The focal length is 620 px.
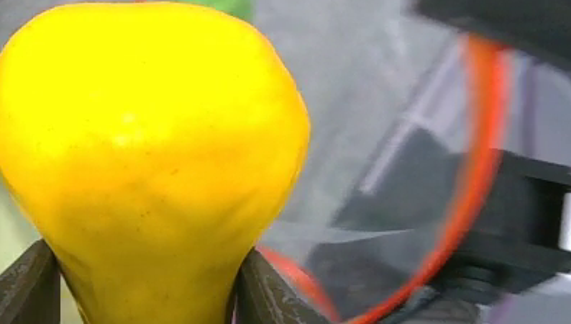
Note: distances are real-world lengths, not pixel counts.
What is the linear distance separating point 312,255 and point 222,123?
373 millimetres

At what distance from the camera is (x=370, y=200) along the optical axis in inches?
19.78

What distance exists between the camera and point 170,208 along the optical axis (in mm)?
101

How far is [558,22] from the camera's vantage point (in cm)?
19.0

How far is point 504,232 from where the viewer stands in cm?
36.9

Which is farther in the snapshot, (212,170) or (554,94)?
(554,94)

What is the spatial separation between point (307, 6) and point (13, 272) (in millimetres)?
433

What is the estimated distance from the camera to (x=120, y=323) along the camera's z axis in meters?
0.124

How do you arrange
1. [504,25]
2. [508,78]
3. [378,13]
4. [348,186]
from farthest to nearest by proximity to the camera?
[508,78]
[378,13]
[348,186]
[504,25]

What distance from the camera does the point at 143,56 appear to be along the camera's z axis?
99 millimetres

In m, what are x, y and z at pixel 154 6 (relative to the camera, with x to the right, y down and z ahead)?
(-0.023, -0.027, 0.108)

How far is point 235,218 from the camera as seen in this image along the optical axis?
0.360 ft

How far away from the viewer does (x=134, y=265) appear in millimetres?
110

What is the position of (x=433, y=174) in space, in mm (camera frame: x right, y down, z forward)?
(116, 11, 527)

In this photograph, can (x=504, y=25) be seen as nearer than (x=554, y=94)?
Yes

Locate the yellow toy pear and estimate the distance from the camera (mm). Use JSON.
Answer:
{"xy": [148, 124], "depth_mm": 97}

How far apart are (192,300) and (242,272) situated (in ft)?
0.046

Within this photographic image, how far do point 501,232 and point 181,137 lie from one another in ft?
1.001
